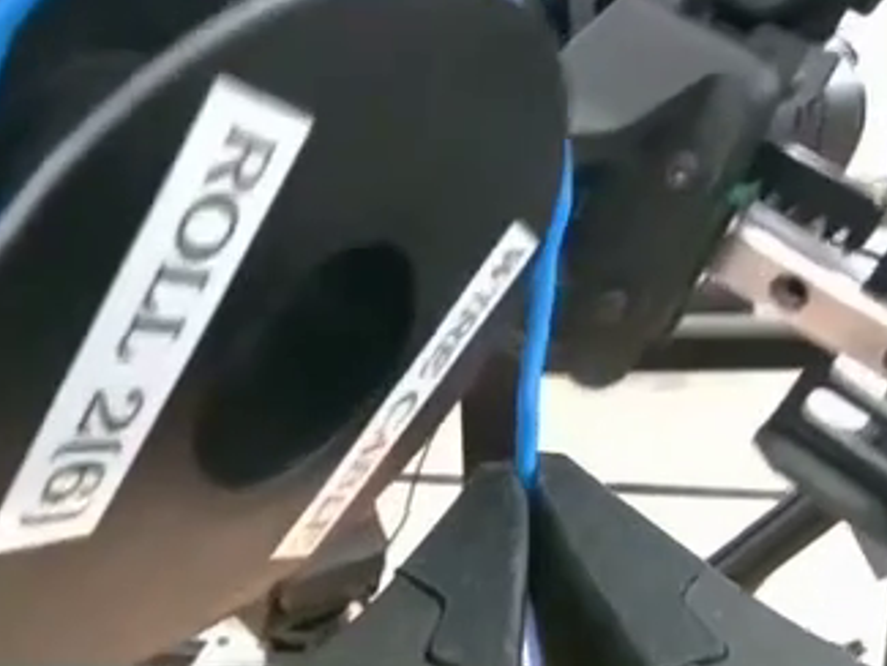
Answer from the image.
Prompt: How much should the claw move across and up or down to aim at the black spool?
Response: Go 2.9 cm left and 4.1 cm up.

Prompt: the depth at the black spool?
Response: Around 5.8 cm.

